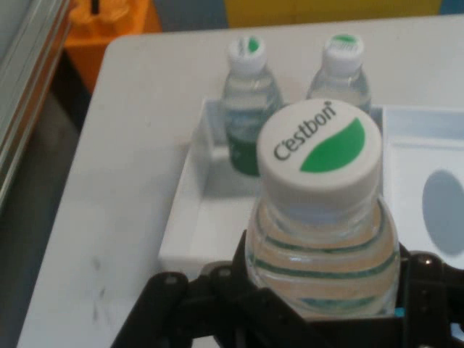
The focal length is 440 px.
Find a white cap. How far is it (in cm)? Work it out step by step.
Position in the image: (247, 51)
Edge pixels: (228, 55), (266, 55)
Apparent size = 266 - 228 = 38 px
Real size ≈ 3.2 cm
Distance = focal length × real size / apparent size = 440 × 3.2 / 38 = 37.1 cm
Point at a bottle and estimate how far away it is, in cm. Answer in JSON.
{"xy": [251, 97], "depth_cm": 39.2}
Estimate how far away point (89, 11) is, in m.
0.881
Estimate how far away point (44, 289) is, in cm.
46.3
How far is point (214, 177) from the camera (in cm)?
52.1
